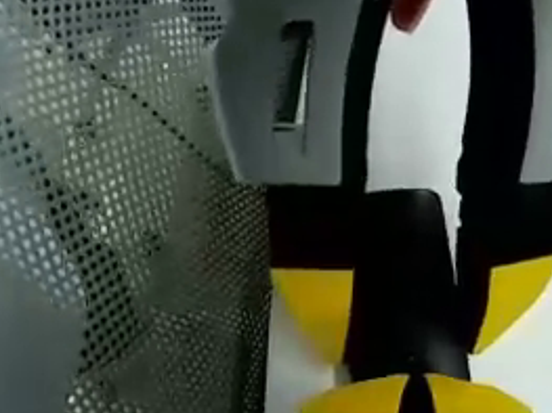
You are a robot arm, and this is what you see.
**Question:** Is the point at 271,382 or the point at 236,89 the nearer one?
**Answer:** point at 236,89

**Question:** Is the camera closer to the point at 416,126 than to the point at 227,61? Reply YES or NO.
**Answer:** NO

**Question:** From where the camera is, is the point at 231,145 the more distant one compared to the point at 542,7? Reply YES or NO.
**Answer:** YES

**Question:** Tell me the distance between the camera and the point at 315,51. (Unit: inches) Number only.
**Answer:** 3.2

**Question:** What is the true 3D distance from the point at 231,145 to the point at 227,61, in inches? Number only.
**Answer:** 0.7

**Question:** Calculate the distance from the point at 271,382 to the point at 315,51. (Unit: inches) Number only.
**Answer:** 4.3

